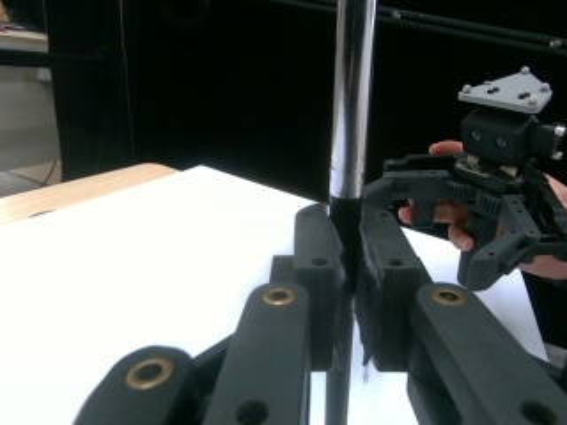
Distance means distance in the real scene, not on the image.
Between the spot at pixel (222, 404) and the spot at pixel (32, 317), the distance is 0.286 metres.
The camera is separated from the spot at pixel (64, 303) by 0.294 metres.
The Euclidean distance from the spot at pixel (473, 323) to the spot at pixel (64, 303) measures 0.306 metres.
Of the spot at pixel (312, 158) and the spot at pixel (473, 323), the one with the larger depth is the spot at pixel (312, 158).
